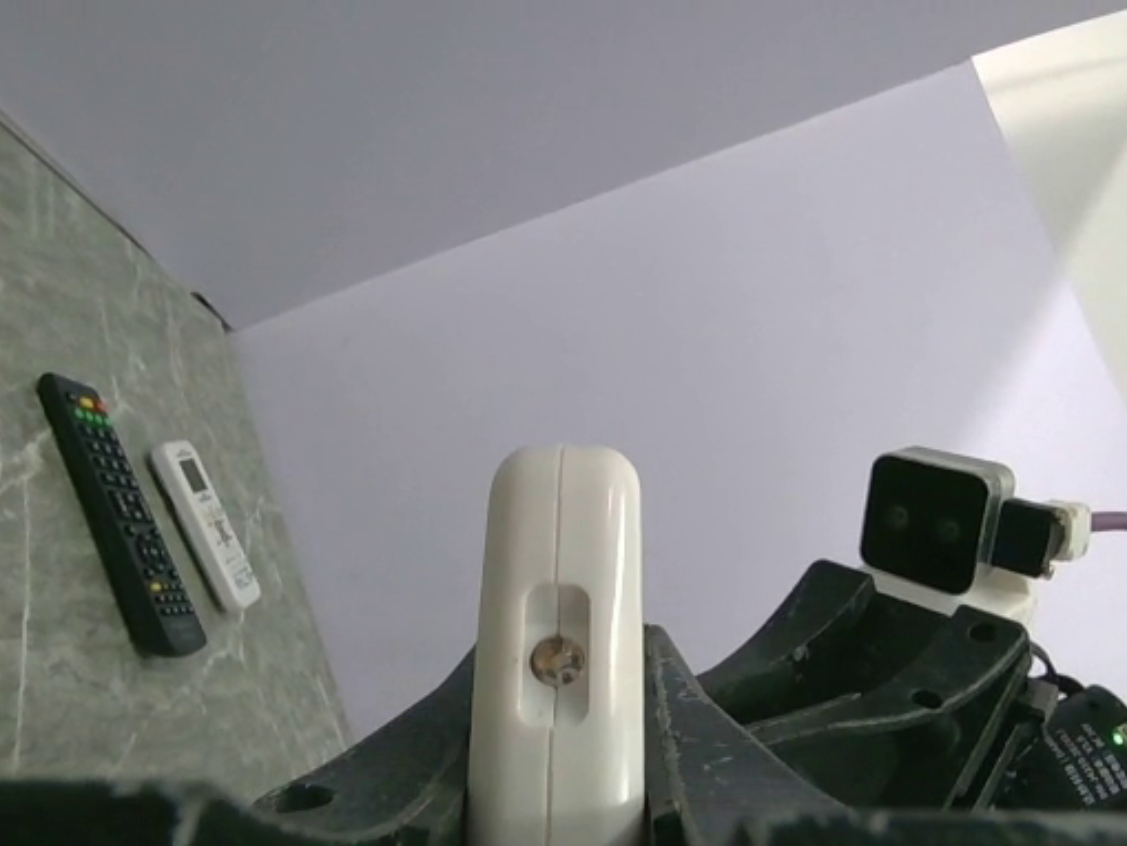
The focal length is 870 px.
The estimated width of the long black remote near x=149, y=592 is 3.6 centimetres.
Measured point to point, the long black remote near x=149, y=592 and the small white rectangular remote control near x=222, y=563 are 12.3 centimetres apart.
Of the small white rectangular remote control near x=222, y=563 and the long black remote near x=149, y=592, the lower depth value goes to the long black remote.
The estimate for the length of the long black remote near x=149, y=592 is 18.4 centimetres.
